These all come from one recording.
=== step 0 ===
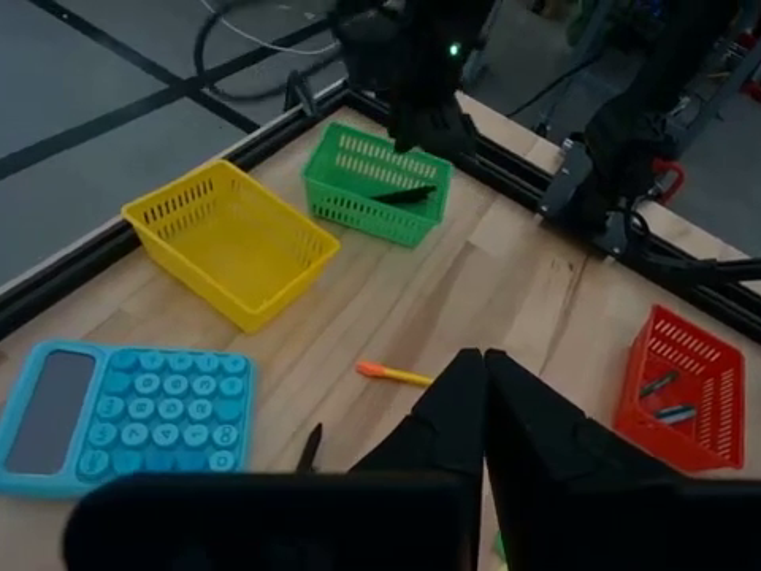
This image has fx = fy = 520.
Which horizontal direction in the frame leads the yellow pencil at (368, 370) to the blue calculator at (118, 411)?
Left

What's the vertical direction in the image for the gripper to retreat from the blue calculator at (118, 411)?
Up

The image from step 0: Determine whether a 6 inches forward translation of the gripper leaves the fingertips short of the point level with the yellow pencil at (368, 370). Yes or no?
Yes

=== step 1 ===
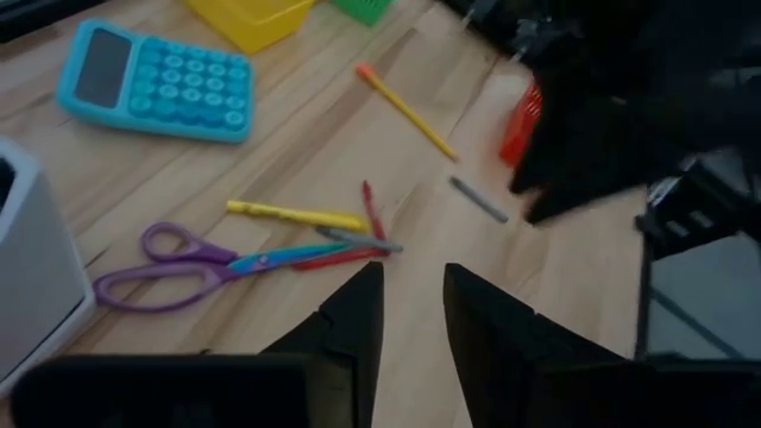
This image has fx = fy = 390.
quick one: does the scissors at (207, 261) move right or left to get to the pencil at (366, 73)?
Right

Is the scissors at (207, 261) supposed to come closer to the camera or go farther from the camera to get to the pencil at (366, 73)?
Farther

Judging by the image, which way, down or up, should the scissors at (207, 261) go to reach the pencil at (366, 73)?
Up

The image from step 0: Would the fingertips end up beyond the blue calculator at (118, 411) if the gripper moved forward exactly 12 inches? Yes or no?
Yes

